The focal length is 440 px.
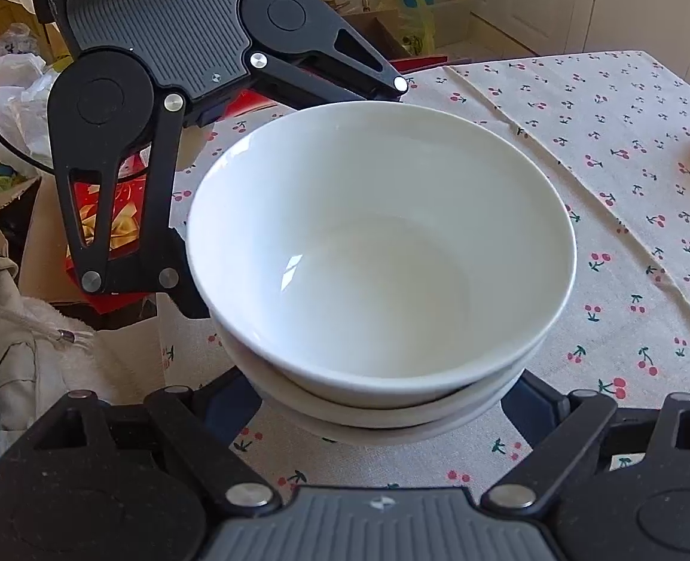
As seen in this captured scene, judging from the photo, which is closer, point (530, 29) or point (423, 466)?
point (423, 466)

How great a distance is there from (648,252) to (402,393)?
0.799ft

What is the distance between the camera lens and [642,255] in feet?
0.790

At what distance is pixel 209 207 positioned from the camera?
11.7 cm

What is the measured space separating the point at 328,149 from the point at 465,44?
1.763 metres

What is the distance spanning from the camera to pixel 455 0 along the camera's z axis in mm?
1536

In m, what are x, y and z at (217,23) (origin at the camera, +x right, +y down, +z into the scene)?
(-0.052, -0.100, 0.150)

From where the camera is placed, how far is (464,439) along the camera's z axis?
0.191 metres

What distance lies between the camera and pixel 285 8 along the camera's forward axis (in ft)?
0.535

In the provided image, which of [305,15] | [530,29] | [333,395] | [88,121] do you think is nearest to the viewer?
[333,395]

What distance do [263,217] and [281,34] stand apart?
8.5 centimetres

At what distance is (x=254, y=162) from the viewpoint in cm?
13.3

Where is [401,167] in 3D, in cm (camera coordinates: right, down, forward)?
(1.9, -3.9, 15.1)

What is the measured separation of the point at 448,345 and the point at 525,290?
0.029m

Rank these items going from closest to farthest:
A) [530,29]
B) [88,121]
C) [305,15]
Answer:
[88,121] → [305,15] → [530,29]

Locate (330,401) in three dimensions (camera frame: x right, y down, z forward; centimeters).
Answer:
(-0.3, 2.7, 9.6)

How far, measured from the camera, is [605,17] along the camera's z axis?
0.954 meters

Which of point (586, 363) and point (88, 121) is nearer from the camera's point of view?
point (88, 121)

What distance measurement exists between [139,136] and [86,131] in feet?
0.064

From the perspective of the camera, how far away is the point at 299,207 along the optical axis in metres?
0.147

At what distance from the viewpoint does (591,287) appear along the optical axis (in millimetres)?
234

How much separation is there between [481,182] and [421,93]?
0.258 m

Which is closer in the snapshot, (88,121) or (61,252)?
(88,121)
